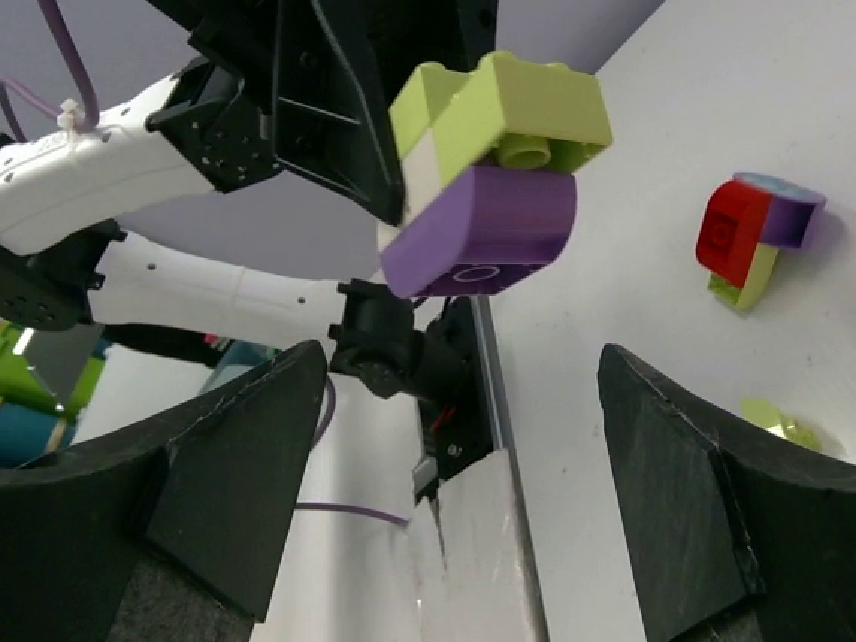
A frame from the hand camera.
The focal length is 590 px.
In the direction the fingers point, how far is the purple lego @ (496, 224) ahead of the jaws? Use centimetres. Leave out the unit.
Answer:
2.1
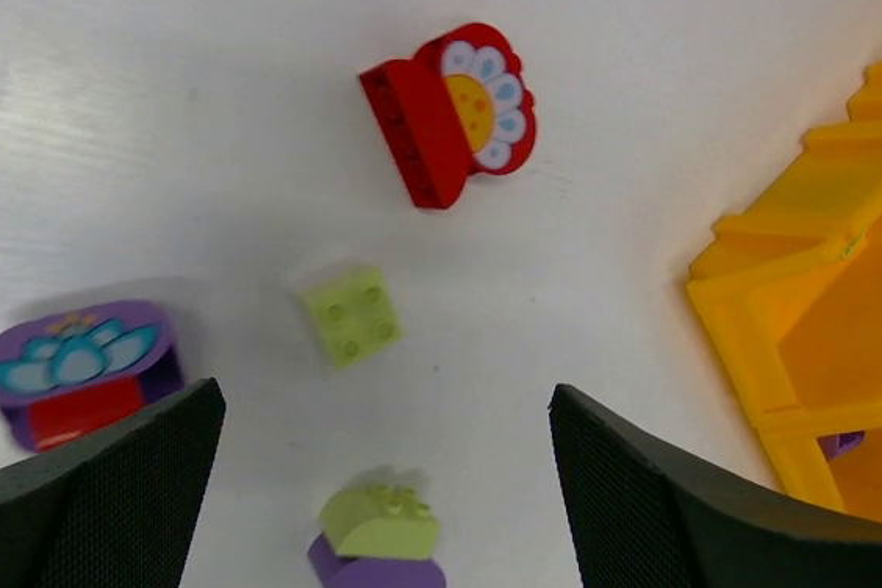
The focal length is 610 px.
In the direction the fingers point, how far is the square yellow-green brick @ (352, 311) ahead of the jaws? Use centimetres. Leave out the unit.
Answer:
7.4
